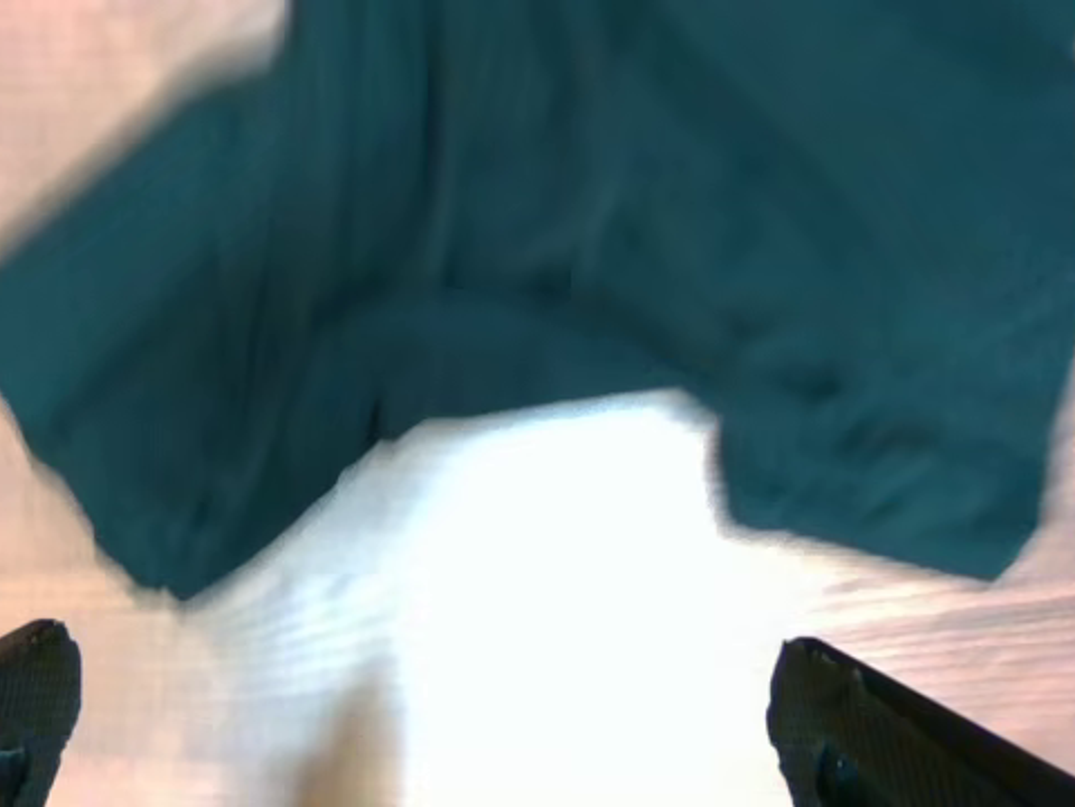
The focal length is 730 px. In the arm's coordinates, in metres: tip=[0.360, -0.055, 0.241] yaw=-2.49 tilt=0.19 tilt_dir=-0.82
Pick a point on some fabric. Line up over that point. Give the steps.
Fabric: at (529, 202)
Where the gripper would land: (440, 348)
Gap right in the image ≈ 0.035 m
Gap up in the image ≈ 0.060 m
Image right, in the arm's axes = (cos(yaw), sin(yaw)) = (cos(-2.49), sin(-2.49)) = (-0.795, -0.606)
Image up, in the arm's axes = (-sin(yaw), cos(yaw)) = (0.606, -0.795)
Move = gap right × image right + gap up × image up = 0.035 × (-0.795, -0.606) + 0.060 × (0.606, -0.795) = (0.009, -0.069) m
Goal = tip + move = (0.360, -0.055) + (0.009, -0.069) = (0.369, -0.124) m
Distance to move = √(0.009² + (-0.069)²) = 0.070 m
Lined up before moving (within 0.02 m)? 0.070 ≥ 0.02, so no
